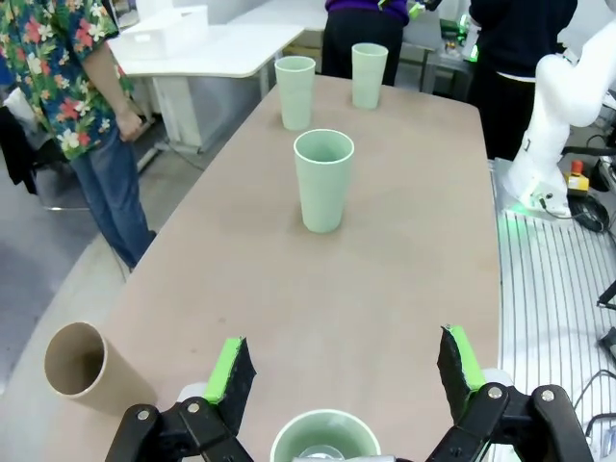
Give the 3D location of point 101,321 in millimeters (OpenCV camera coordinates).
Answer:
(-998, 405, 1445)

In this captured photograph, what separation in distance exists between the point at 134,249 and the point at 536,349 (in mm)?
1481

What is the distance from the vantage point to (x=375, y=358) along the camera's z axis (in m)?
0.45

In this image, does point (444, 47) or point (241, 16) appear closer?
point (444, 47)

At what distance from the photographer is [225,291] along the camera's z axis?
524 millimetres

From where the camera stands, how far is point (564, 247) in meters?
0.75

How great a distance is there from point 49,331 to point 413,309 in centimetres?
175.5

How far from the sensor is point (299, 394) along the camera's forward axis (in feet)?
1.39

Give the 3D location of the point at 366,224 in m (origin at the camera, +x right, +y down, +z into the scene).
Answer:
(0.100, -0.023, 0.610)

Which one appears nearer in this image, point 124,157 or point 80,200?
point 124,157

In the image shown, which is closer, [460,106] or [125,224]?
[460,106]

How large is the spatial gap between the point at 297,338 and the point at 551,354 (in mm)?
534

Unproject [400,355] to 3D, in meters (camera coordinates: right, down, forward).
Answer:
(0.127, 0.163, 0.455)

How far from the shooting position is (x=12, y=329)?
1359 millimetres

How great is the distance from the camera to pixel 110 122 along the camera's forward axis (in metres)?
0.96

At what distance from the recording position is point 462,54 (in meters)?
1.63

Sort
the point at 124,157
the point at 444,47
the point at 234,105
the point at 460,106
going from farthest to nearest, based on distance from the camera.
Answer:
the point at 234,105, the point at 444,47, the point at 124,157, the point at 460,106

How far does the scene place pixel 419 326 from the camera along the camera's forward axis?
483mm

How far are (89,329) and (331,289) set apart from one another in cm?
34.3

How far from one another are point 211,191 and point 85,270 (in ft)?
4.69

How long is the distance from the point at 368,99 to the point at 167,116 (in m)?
1.76

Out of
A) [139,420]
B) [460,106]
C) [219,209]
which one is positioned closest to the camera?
[139,420]

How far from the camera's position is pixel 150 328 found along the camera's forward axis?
18.80 inches
